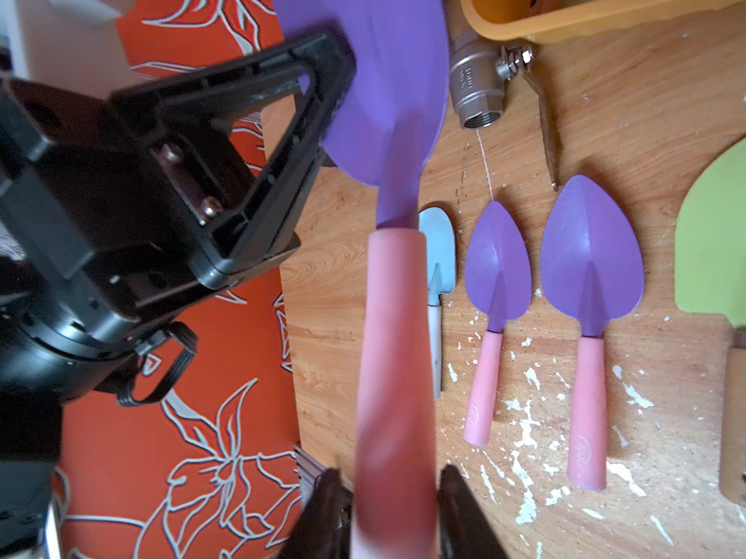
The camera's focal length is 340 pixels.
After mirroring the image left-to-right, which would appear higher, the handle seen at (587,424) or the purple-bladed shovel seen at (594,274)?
The purple-bladed shovel.
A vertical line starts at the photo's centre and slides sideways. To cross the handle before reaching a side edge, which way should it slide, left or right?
Right.
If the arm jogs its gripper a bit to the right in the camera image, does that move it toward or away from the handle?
Toward.
